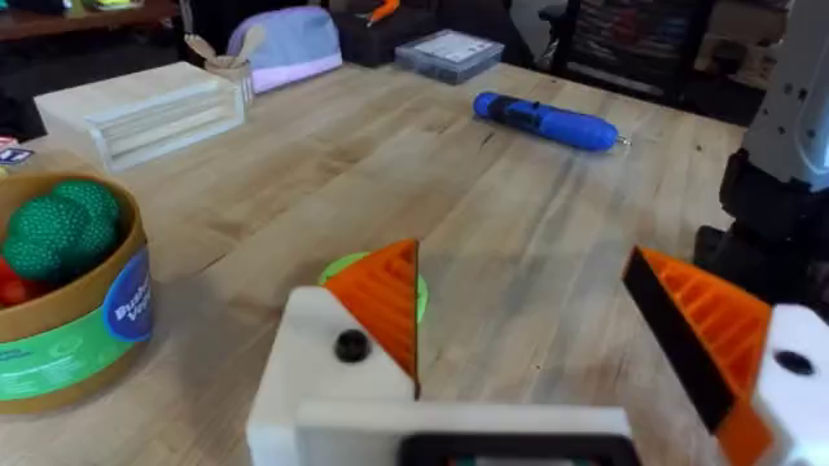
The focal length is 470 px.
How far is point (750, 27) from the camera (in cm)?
178.7
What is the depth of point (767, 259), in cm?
38.6
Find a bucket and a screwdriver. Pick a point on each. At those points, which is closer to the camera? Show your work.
Bucket: at (75, 332), depth ≈ 25.9 cm
Screwdriver: at (579, 130), depth ≈ 64.3 cm
Comparison: 25.9 < 64.3
Answer: bucket
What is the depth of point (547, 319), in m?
0.397
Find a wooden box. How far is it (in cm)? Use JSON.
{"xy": [124, 118], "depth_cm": 50.5}
